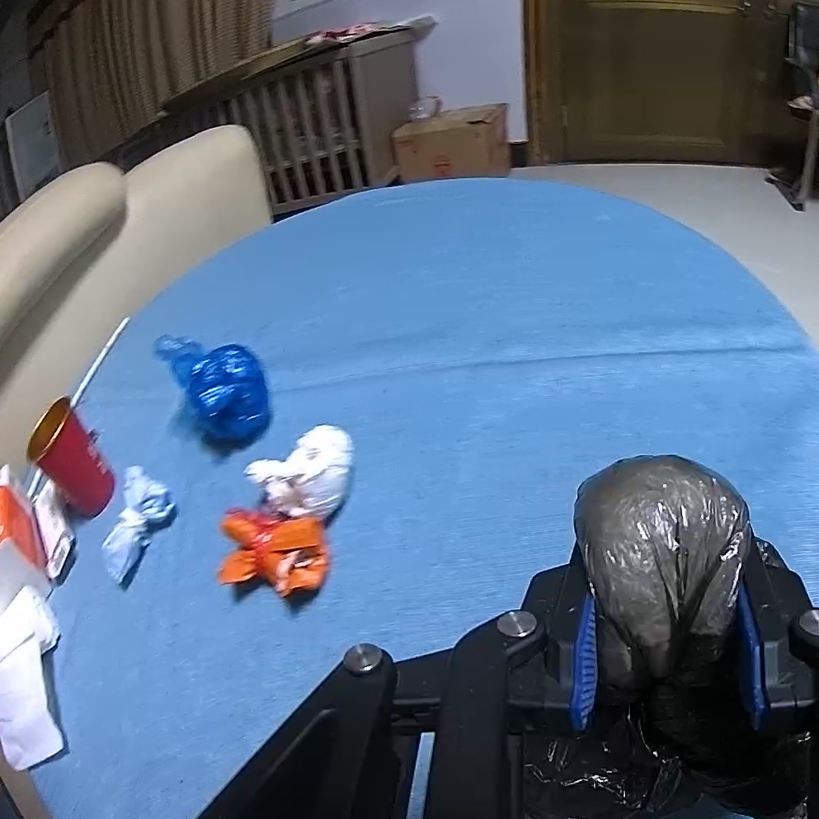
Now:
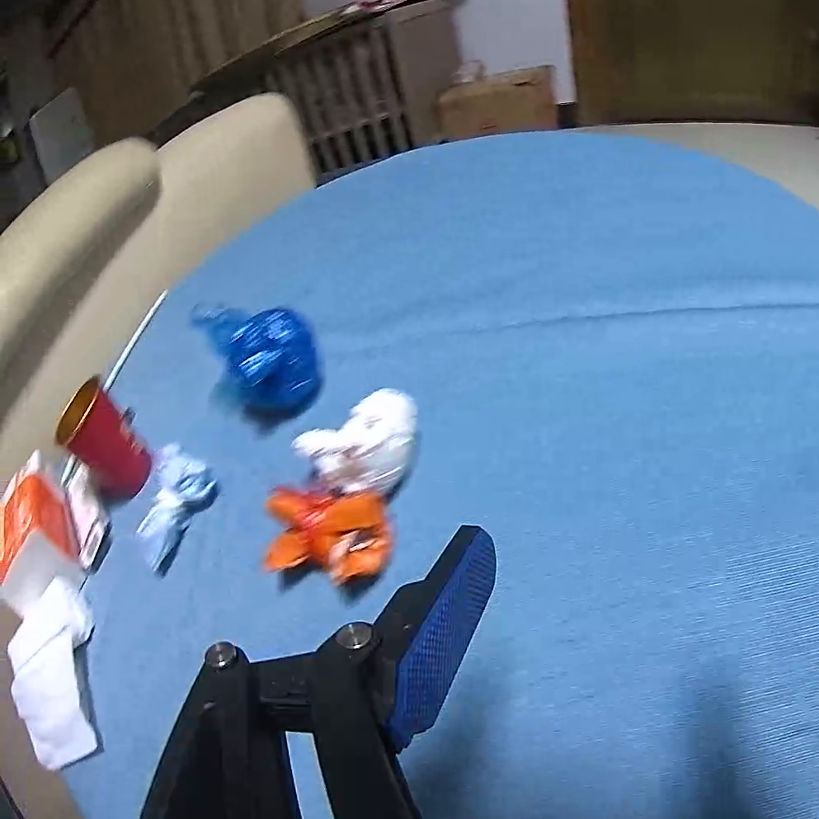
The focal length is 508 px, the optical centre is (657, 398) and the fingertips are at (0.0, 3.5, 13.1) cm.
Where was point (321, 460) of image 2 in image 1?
[269, 486]
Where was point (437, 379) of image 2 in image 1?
[376, 416]
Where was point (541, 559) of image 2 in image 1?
[462, 579]
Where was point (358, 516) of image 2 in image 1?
[301, 537]
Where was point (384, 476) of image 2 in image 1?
[324, 502]
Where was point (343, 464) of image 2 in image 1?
[289, 491]
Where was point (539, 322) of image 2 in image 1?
[473, 364]
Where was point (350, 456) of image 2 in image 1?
[295, 483]
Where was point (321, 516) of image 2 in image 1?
[269, 536]
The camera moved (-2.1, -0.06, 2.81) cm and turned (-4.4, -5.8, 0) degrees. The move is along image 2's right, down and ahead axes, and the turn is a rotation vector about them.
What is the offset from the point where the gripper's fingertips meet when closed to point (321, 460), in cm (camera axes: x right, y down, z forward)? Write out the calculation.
Same point in image 1: (269, 486)
Lens distortion: too large to triangulate
Estimated depth ≈ 22.1 cm
Right of the camera ≈ -17.5 cm
Down from the camera ≈ 3.2 cm
Offset = (right, down, depth) - fingertips = (-17.5, 3.2, 22.1) - (0.0, 3.5, 13.1) = (-17.5, -0.3, 9.0) cm
If I closed now, would that point be between the fingertips? no
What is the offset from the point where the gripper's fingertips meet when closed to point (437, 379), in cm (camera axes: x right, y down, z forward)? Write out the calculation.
Same point in image 1: (376, 416)
Lens distortion: too large to triangulate
Estimated depth ≈ 30.0 cm
Right of the camera ≈ -13.9 cm
Down from the camera ≈ -1.2 cm
Offset = (right, down, depth) - fingertips = (-13.9, -1.2, 30.0) - (0.0, 3.5, 13.1) = (-13.9, -4.7, 16.9) cm
If I closed now, would that point be between the fingertips? no
